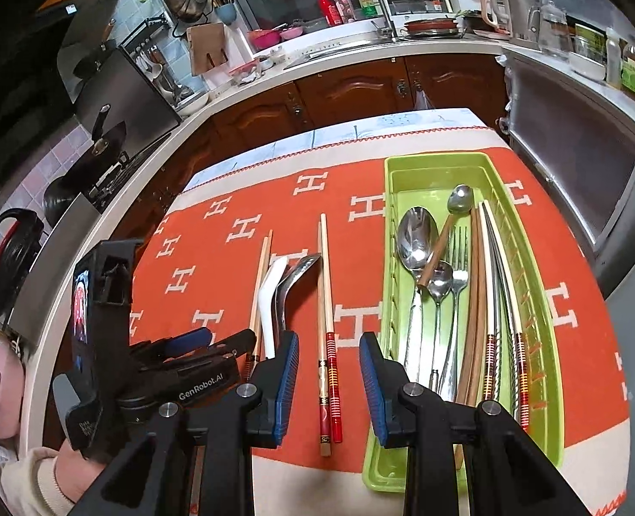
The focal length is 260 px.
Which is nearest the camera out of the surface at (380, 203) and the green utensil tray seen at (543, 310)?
It's the green utensil tray seen at (543, 310).
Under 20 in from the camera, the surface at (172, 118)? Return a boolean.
False
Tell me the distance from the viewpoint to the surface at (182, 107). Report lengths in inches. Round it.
I'd estimate 33 in.
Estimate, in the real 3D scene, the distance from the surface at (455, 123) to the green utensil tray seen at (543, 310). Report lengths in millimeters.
About 391 mm, straight-line.
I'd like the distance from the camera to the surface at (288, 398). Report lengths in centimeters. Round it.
That's 8 cm.
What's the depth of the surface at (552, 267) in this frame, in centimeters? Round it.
Looks like 17 cm.
